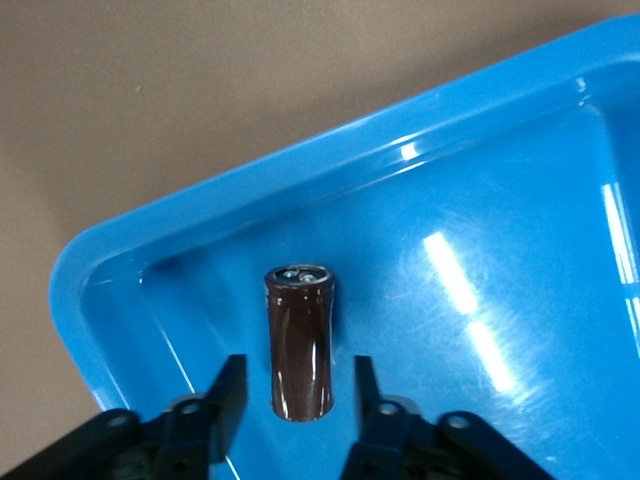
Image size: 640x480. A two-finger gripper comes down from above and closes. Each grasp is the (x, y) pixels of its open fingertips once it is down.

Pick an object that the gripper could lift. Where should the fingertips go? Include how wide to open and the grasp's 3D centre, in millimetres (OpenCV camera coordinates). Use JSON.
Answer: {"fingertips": [[254, 327], [359, 329]], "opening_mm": 47, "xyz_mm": [-7, 37, 172]}

